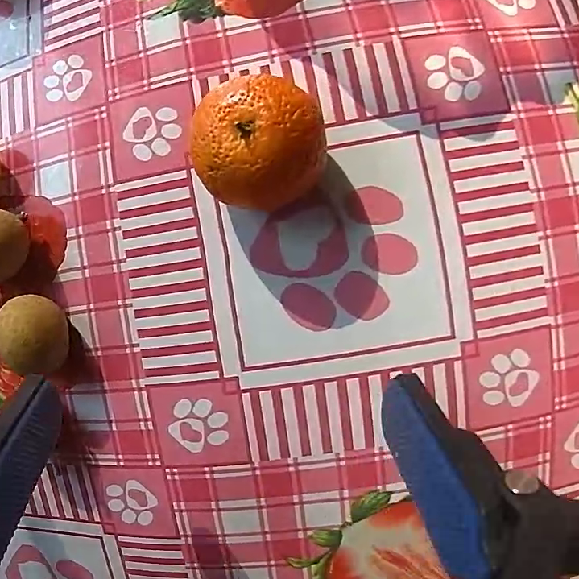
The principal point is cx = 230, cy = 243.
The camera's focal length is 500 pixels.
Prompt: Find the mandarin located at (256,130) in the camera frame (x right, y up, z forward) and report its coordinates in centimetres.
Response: (0.9, 2.9, 11.5)

